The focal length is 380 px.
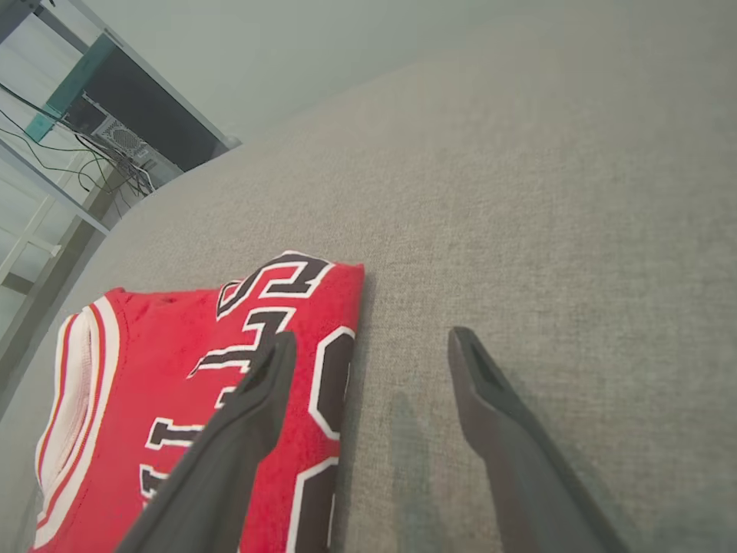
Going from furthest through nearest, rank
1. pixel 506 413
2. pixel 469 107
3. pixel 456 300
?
pixel 469 107 > pixel 456 300 > pixel 506 413

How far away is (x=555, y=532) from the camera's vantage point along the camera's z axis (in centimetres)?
5.4

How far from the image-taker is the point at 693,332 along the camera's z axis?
0.324ft

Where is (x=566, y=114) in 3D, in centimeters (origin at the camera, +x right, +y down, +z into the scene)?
(8.7, -7.1, 16.4)

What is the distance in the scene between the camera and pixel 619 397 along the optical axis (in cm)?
10.1

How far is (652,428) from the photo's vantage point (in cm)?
9.4

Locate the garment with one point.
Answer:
[183, 399]

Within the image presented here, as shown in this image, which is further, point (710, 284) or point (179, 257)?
point (179, 257)

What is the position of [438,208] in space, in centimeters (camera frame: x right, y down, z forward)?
(3.2, -3.1, 17.5)

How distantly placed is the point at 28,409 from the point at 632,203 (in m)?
0.522

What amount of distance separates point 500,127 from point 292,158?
0.563 feet

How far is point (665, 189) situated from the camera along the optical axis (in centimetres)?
12.3

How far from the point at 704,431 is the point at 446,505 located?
6.8cm

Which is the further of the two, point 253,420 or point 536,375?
point 536,375

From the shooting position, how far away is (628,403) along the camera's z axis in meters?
0.099

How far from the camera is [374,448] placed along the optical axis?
131 mm

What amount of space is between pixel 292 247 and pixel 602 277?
0.528 ft

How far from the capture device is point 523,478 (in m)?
0.062
